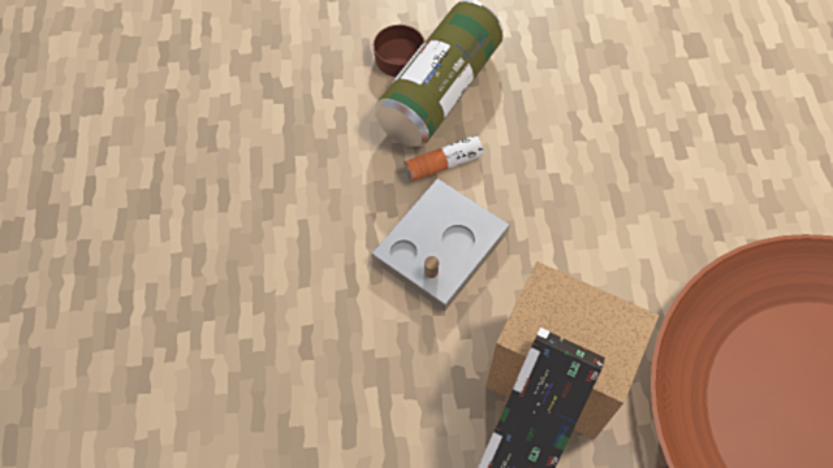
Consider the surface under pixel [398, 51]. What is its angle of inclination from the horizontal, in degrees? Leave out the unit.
0
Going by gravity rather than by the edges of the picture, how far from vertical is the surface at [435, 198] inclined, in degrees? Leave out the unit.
90
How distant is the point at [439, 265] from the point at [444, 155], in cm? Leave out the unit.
9.8
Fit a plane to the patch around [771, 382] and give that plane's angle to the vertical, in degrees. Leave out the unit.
90
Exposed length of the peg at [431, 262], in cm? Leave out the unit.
1.7
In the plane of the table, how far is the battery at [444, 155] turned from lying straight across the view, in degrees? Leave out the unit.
23
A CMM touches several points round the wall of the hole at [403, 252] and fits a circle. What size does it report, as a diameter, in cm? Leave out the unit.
2.1
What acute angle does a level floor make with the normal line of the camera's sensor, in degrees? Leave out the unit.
62
